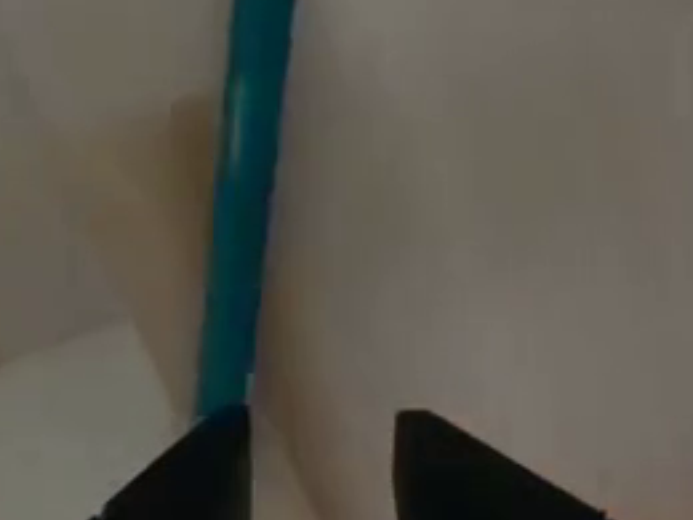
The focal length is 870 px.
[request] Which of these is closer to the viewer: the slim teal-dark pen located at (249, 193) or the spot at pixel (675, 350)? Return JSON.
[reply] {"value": "slim teal-dark pen located at (249, 193)"}
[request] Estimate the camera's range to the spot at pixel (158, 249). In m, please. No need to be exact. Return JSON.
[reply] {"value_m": 0.12}
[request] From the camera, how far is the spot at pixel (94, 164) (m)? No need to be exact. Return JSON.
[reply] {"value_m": 0.12}
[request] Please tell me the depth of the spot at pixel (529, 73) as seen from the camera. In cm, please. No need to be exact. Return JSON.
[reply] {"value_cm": 12}
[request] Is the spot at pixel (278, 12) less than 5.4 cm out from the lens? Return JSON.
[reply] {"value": false}
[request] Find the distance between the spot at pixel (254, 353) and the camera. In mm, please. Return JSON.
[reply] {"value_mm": 128}
